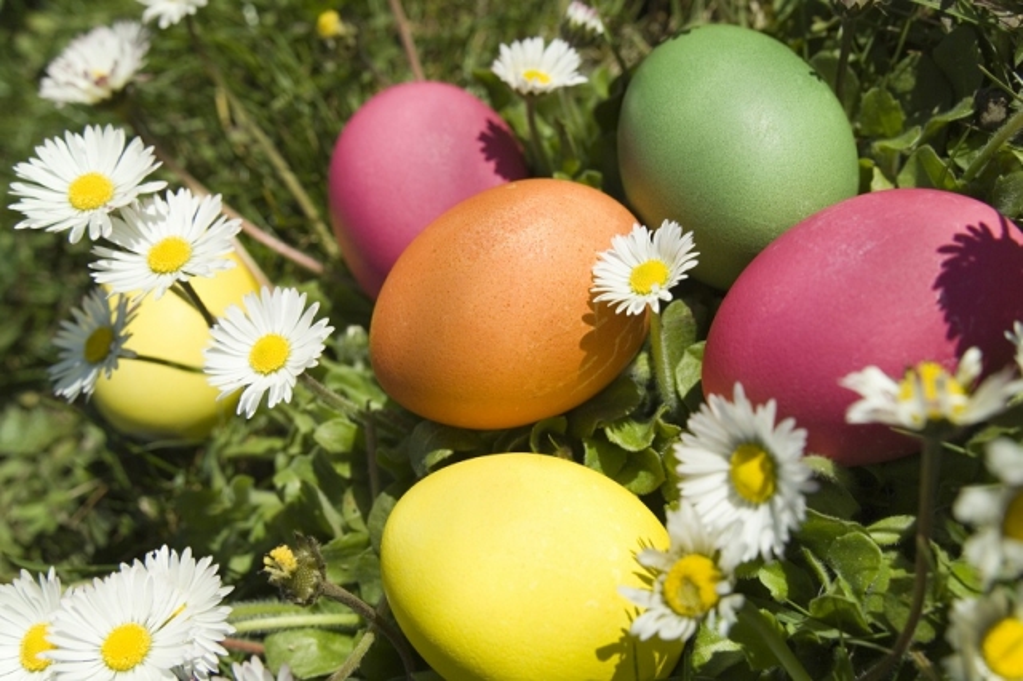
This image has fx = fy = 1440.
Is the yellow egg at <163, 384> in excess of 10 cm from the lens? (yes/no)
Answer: Yes
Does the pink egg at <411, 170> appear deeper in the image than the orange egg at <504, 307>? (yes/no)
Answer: Yes
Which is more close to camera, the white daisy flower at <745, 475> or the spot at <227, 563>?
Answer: The white daisy flower at <745, 475>
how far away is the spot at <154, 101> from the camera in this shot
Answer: 40.2 cm
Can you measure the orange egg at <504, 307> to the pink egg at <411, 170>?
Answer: 5.3 cm
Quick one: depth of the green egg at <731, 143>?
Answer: 26.8 cm
